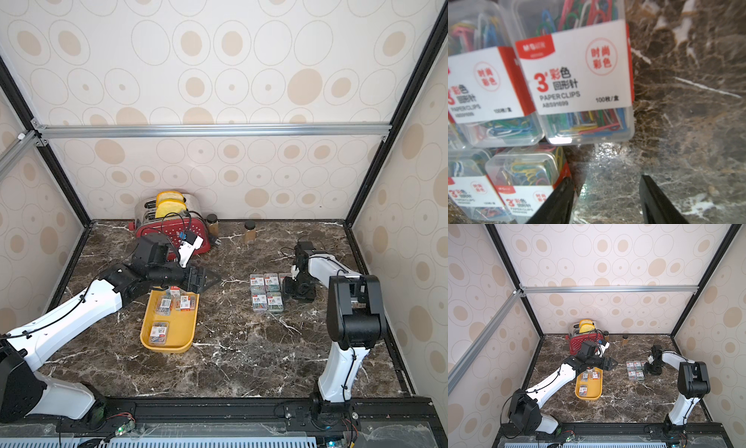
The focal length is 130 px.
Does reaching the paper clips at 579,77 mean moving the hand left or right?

Left.

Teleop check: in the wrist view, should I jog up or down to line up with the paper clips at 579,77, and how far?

Up by 75 mm.

